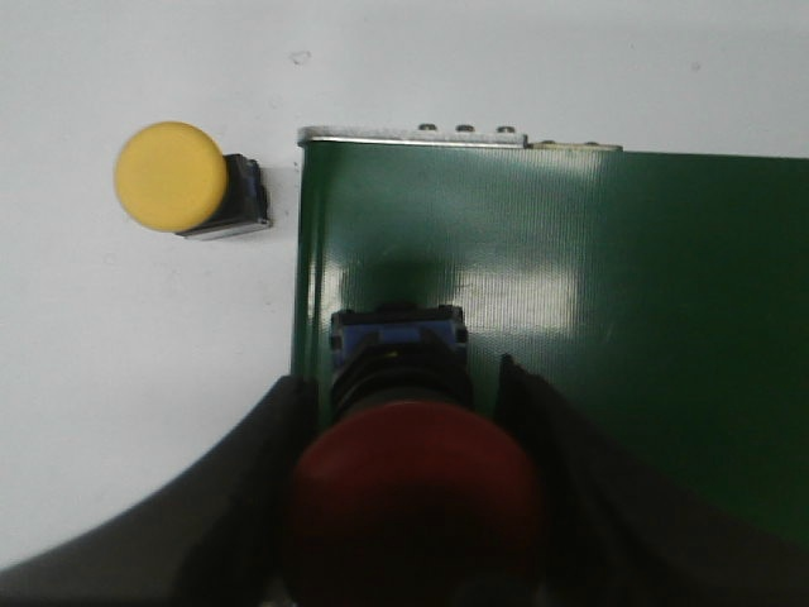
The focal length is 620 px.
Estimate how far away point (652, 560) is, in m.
0.066
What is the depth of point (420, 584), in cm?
8.8
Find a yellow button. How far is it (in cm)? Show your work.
Location: (170, 171)
Endpoints: (115, 176), (226, 176)
Size in the image = 226 − 115 = 111 px
Actual size ≈ 3.8 cm
Depth = focal length × actual size / size in the image = 620 × 3.8 / 111 = 21.2 cm
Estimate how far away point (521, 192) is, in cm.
21.4
